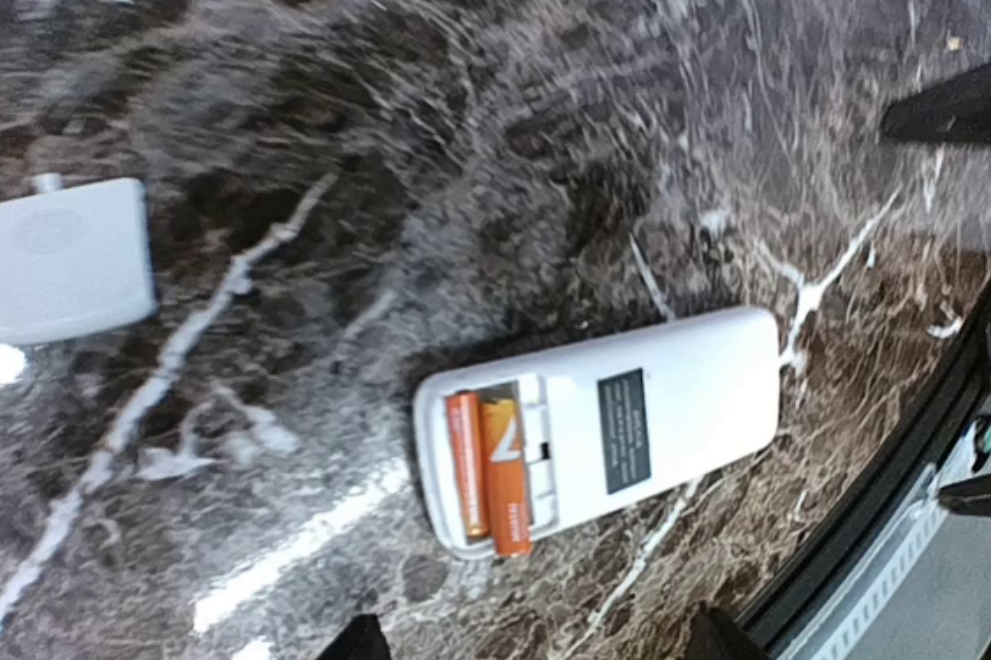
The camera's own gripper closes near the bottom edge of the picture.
<question>How far must the jaws travel forward to reach the level of the small white square cover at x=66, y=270 (centimetres)?</question>
<answer>4.7 centimetres</answer>
<question>Seen from my wrist camera, is the small white square cover above or below my line, and how far (centimetres)?</question>
<answer>up by 5.1 centimetres</answer>
<question>Tell me whether the small white square cover is left or right of the end effector.</question>
<answer>left</answer>
